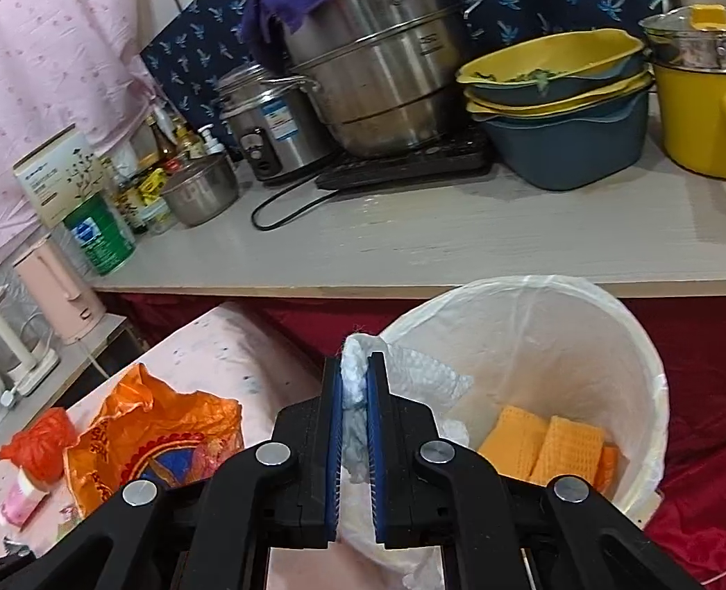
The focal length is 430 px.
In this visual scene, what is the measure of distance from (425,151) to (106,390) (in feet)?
1.923

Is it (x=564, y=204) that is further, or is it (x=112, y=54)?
(x=112, y=54)

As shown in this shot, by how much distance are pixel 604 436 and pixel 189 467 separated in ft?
1.177

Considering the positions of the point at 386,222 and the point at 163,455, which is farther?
the point at 386,222

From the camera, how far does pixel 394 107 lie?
542 millimetres

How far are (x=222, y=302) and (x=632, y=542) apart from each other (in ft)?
2.270

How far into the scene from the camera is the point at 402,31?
1.542 feet

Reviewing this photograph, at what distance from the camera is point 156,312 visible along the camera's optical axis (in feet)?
3.179

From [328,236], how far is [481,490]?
528 millimetres

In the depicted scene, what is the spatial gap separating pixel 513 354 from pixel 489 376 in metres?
0.040

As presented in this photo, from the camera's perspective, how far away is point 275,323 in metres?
0.779

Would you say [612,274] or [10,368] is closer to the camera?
[612,274]

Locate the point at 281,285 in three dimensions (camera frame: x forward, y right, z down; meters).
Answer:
(0.521, -0.100, -0.011)

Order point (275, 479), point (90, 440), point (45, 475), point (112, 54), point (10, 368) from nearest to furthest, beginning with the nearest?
point (275, 479)
point (90, 440)
point (45, 475)
point (10, 368)
point (112, 54)

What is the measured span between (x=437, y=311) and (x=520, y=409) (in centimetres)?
16.4

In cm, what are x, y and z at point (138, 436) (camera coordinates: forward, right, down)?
(17.7, -10.6, 6.9)

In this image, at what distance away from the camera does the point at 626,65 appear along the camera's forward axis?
0.324m

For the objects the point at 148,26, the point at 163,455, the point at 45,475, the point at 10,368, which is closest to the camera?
the point at 163,455

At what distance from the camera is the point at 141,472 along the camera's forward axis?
17.4 centimetres

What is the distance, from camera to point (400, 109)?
54.2cm

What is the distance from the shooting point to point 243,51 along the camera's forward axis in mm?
981

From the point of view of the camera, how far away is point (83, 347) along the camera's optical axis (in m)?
0.811

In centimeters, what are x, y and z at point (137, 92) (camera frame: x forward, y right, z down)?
(115.1, -73.9, -64.8)
